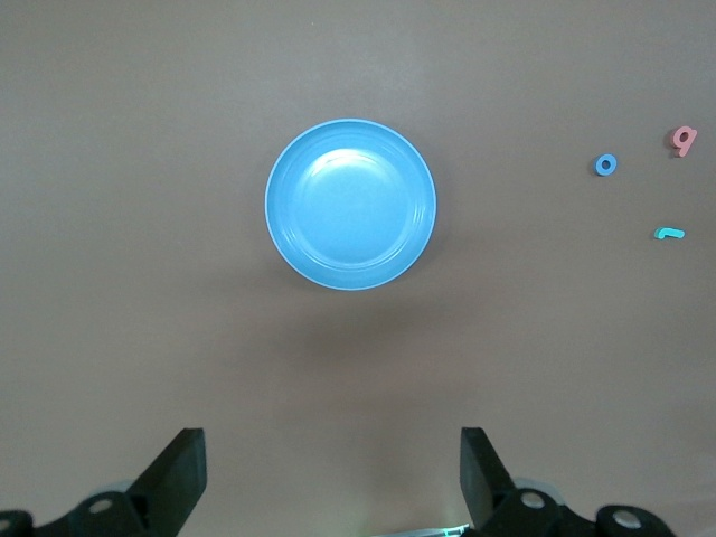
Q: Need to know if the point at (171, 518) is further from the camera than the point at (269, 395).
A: No.
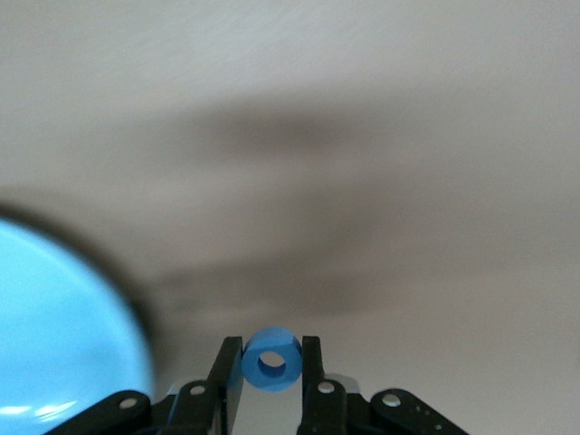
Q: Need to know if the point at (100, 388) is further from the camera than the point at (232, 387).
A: Yes.
